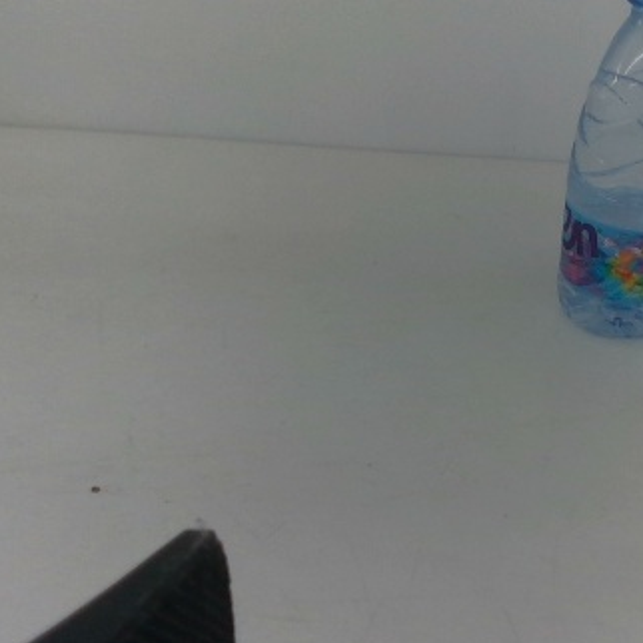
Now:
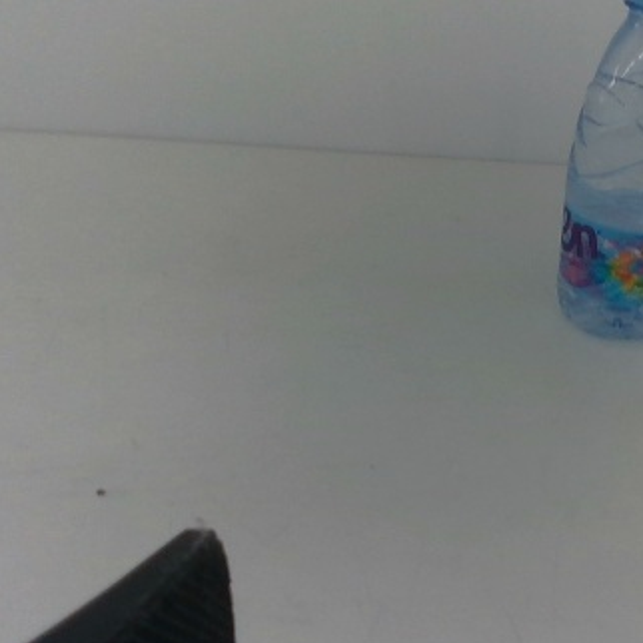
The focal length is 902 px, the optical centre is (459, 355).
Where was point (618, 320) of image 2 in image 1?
[618, 319]
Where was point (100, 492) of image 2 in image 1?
[95, 489]
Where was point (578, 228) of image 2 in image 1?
[578, 226]
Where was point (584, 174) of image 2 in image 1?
[585, 172]
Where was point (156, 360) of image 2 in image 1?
[154, 357]
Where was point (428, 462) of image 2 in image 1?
[426, 460]
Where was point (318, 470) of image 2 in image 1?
[316, 468]
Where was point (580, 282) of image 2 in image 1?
[580, 280]
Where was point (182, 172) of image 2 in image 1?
[182, 168]
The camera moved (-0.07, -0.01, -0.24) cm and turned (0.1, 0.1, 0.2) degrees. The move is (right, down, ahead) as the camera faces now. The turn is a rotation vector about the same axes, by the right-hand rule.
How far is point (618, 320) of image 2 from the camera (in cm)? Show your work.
Match in image 1: (618, 319)
Lens distortion: small
Without the rotation = (618, 319) rotated by (-0.1, -0.1, -0.2) degrees = (616, 320)
Shift in x = 616 - 618 = -2 px, too small to triangulate
Depth by eye ≈ 43.3 cm
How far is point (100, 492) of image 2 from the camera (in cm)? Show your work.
Match in image 1: (95, 489)
Lens distortion: small
Without the rotation = (95, 489) rotated by (-0.1, -0.1, -0.2) degrees = (94, 492)
Shift in x = 94 - 100 = -6 px, too small to triangulate
Depth by eye ≈ 34.9 cm
